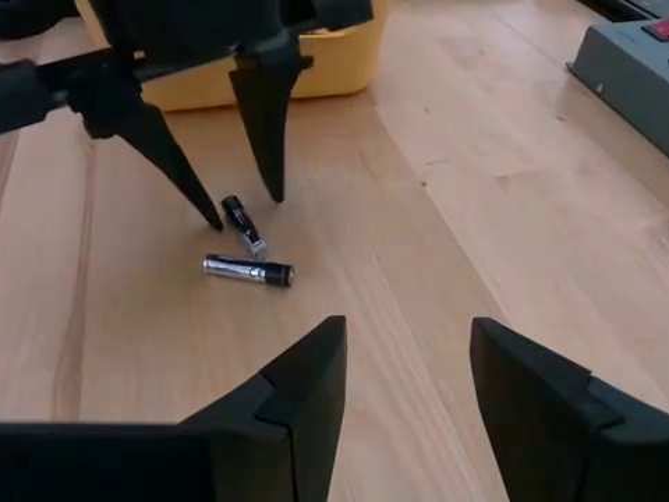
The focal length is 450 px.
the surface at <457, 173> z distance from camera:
28.0 cm
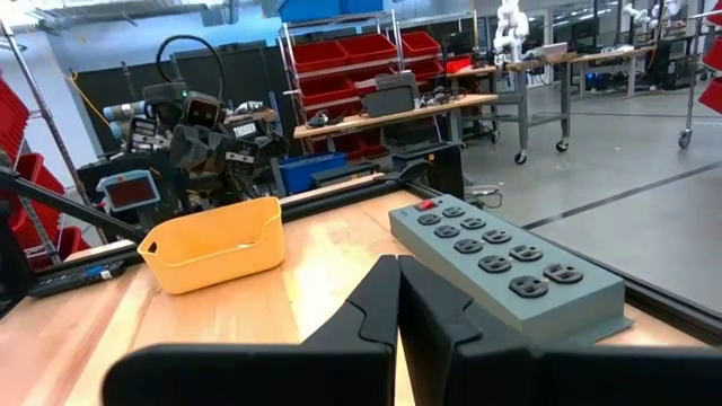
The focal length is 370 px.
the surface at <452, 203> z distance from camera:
55.5 cm
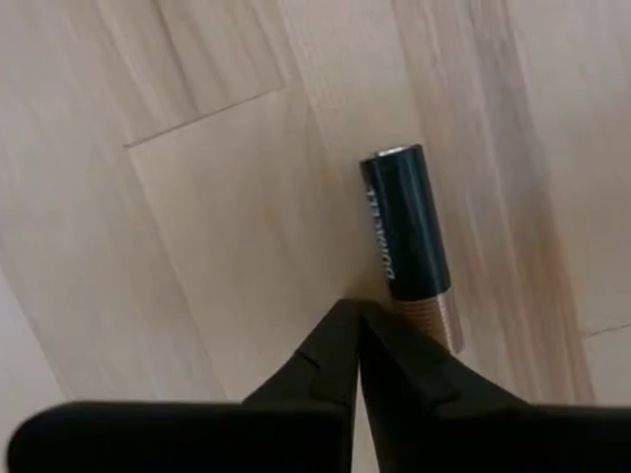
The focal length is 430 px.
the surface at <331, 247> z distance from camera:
9.4 cm
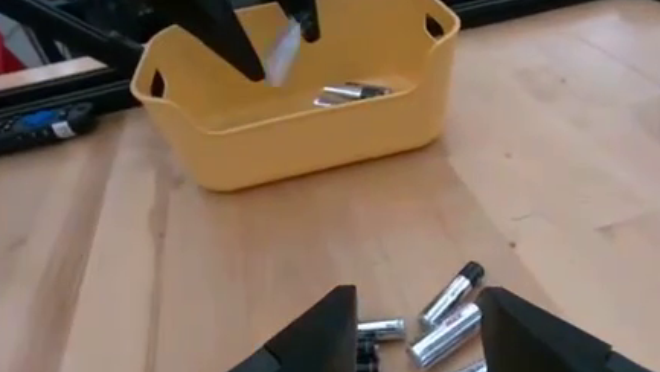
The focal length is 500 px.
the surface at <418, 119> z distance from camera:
31.6 cm
